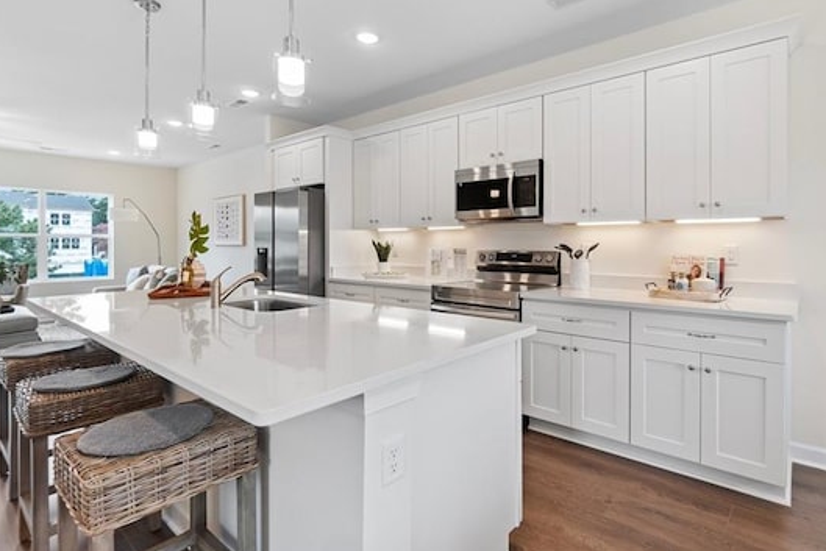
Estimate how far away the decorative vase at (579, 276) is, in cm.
317.6
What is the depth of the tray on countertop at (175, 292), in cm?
260.9
